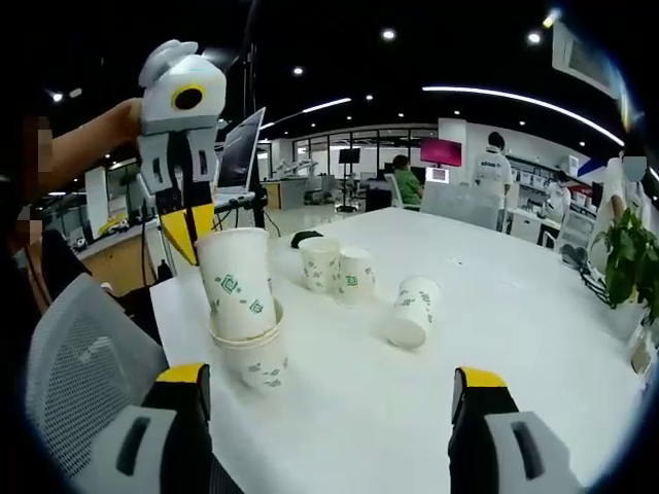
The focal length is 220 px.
Input: What's the range from the camera to the spot at pixel (187, 118)? Measure in centimeters.
Output: 12.6 cm
Input: Can you tell how far the spot at pixel (384, 445) is from the camera? Measure in centimeters.
Output: 14.1 cm
Input: how far the spot at pixel (206, 223) from the spot at pixel (187, 118)
Measure in centimeters.
Output: 9.9 cm
